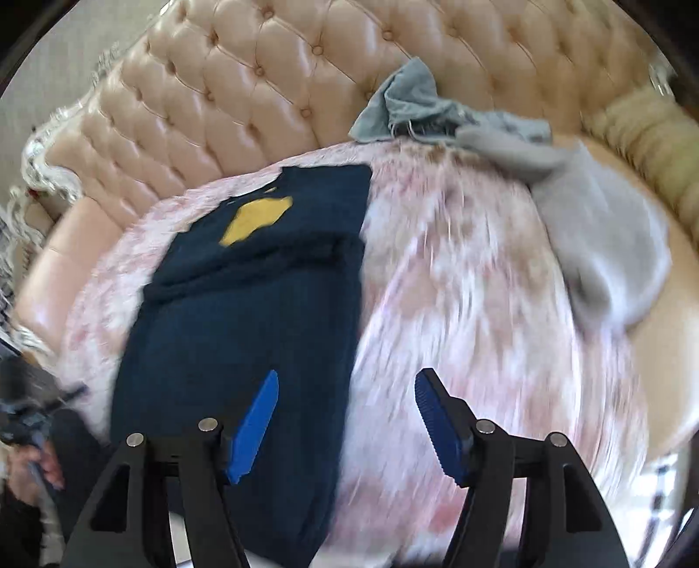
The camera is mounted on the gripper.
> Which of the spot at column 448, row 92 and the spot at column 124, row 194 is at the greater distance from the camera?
The spot at column 124, row 194.
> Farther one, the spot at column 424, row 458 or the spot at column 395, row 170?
The spot at column 395, row 170.
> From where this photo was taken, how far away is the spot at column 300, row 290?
23.9 cm.
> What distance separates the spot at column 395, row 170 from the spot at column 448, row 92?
27.3 cm.
